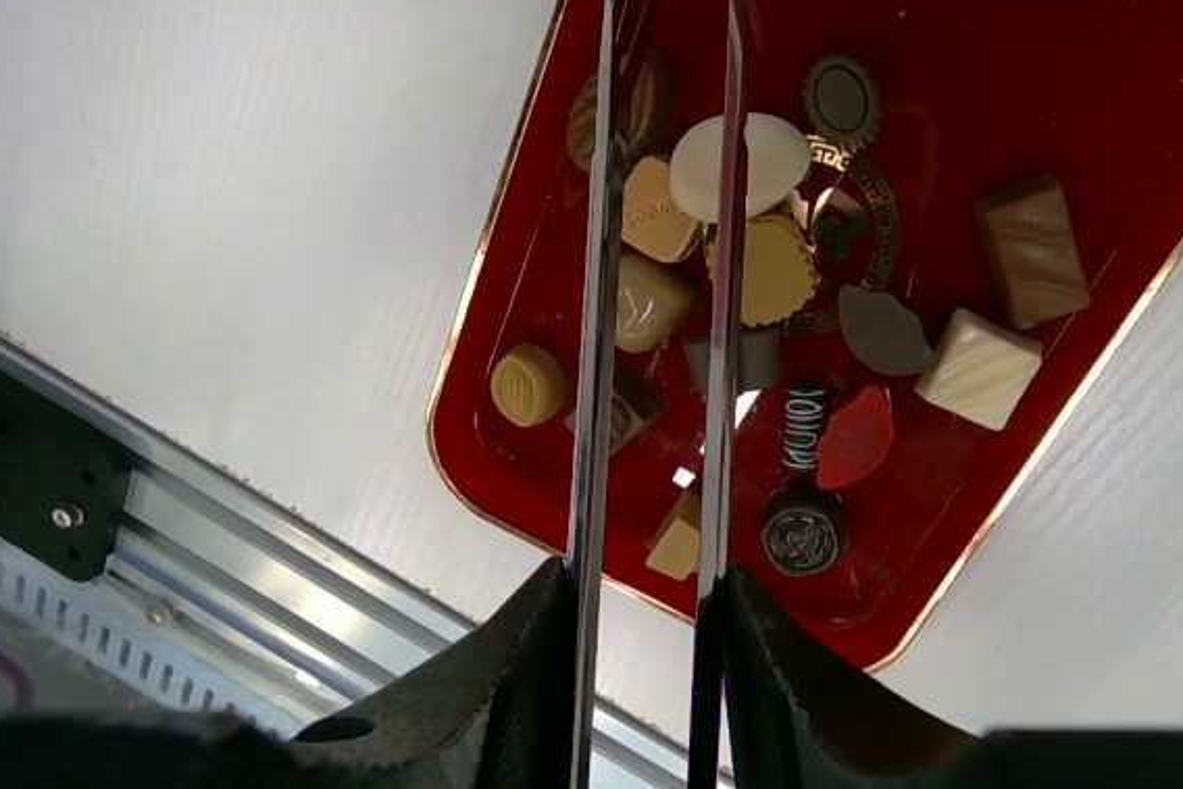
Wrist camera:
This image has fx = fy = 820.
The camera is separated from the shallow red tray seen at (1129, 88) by 20 centimetres.
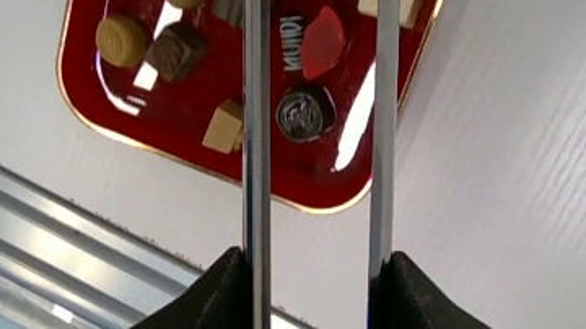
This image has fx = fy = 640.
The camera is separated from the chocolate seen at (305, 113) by 30 centimetres.
